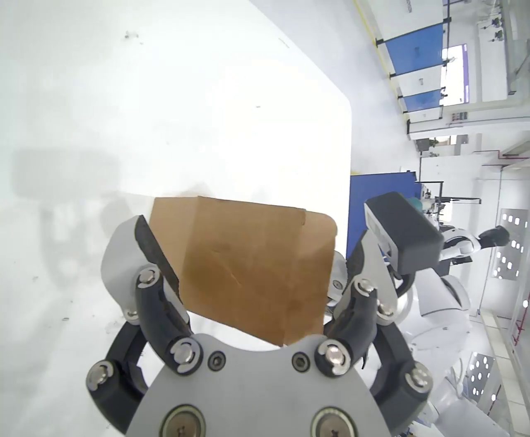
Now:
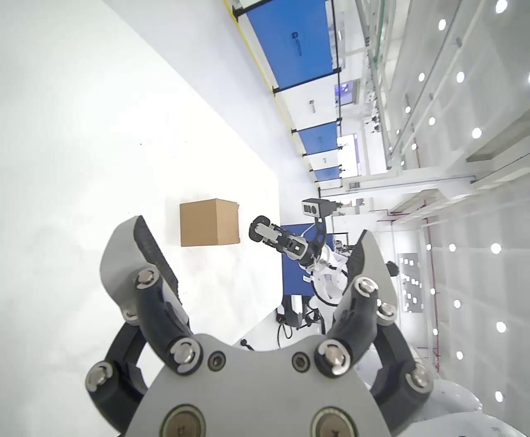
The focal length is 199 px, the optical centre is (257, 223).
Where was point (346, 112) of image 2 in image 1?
[454, 13]
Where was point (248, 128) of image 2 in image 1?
[314, 41]
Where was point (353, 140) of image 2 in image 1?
[462, 53]
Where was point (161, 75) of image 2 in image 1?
out of view
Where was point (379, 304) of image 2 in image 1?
on the gripper
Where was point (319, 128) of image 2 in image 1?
[417, 34]
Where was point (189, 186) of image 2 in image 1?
[145, 141]
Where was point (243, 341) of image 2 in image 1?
hidden
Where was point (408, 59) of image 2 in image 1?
out of view
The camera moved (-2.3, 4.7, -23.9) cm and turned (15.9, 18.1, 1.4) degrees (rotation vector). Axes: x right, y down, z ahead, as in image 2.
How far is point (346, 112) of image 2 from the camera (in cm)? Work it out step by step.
Match in image 1: (454, 13)
Lens distortion: too large to triangulate
Depth by eye: about 569.0 cm
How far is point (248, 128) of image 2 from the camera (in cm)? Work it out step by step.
Match in image 1: (314, 41)
Lens distortion: too large to triangulate
Depth by eye: about 237.9 cm
